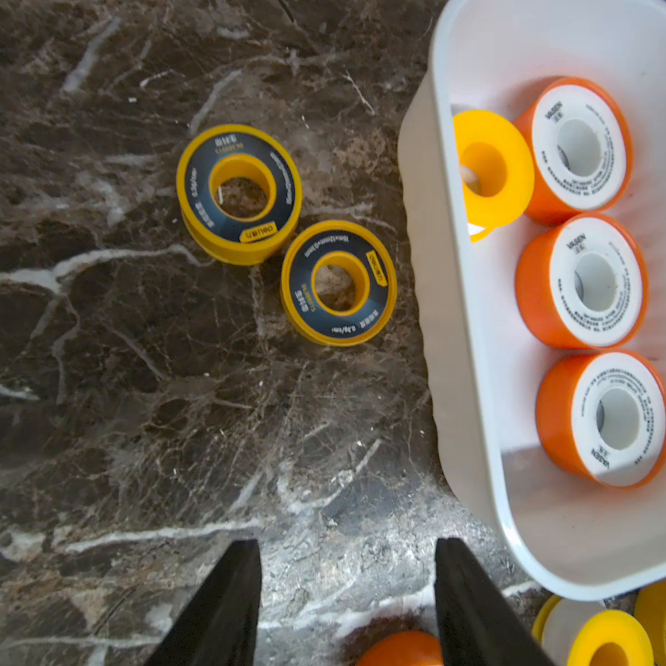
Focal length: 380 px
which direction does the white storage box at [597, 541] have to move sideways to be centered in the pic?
left
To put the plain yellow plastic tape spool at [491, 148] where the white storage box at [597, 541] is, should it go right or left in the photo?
right
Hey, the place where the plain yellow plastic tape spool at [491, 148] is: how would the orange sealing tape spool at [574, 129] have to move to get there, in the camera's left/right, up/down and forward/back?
left by 0.055 meters, down by 0.020 meters and back by 0.021 meters
